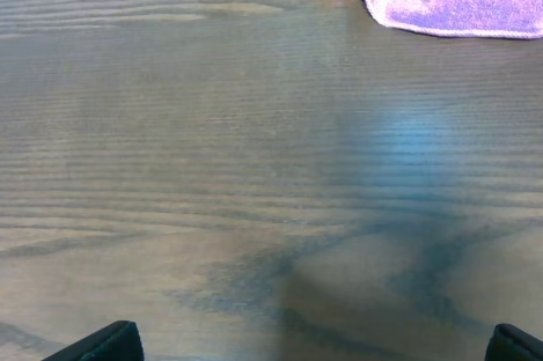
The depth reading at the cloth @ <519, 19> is twenty-five centimetres.
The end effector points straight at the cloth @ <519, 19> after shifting fourteen centimetres right and eight centimetres up.
